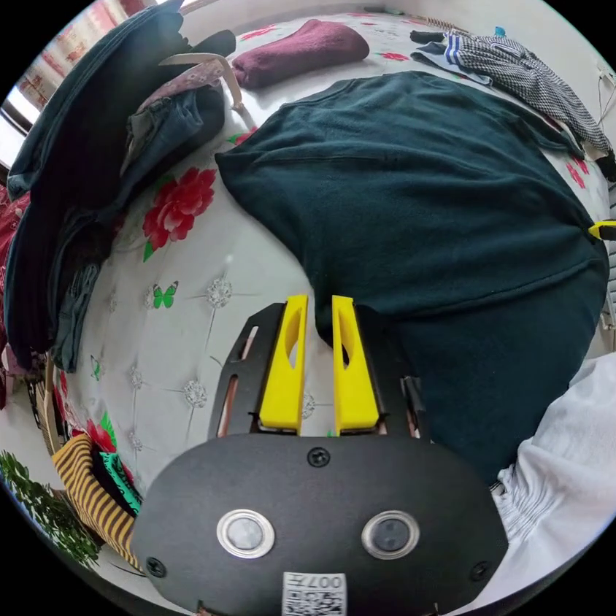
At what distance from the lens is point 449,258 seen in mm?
168

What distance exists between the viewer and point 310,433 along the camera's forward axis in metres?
0.189

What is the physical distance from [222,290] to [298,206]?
0.404 feet

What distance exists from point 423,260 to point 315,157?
173 mm

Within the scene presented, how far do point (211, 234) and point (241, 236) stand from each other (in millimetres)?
48

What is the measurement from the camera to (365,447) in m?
0.049

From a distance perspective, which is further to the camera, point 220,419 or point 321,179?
point 321,179

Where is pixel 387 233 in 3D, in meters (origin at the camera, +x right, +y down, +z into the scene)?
(0.077, -0.072, 0.180)

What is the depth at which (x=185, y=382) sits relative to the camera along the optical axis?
8.70 inches

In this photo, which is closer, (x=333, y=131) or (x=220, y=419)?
(x=220, y=419)

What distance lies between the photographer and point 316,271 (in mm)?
181

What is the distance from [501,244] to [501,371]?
135 millimetres

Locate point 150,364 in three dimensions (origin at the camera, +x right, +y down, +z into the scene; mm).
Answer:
(-221, 81, 235)

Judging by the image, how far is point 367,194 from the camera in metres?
0.188

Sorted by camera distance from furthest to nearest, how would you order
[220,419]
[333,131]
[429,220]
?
[333,131] > [429,220] > [220,419]

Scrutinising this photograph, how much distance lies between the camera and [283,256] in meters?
0.214

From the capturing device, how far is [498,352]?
14.9 cm

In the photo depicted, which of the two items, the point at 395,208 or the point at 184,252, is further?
the point at 184,252

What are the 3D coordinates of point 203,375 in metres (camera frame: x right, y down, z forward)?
(-0.122, 0.079, 0.217)

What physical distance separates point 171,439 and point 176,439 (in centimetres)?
1.0

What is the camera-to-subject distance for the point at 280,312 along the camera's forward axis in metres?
0.107

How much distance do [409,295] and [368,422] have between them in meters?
0.138

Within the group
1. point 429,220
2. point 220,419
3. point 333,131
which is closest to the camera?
point 220,419
